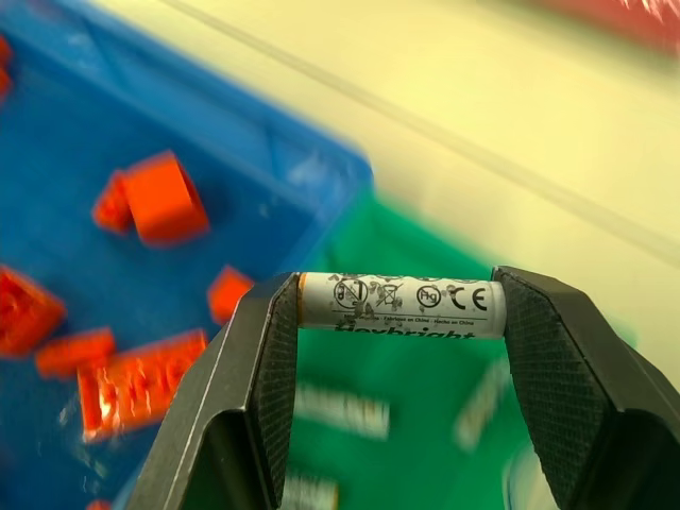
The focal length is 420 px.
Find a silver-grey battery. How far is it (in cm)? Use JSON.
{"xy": [398, 305], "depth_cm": 9.5}
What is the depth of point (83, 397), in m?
0.192
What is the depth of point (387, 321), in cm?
9.5
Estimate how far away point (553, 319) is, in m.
0.072
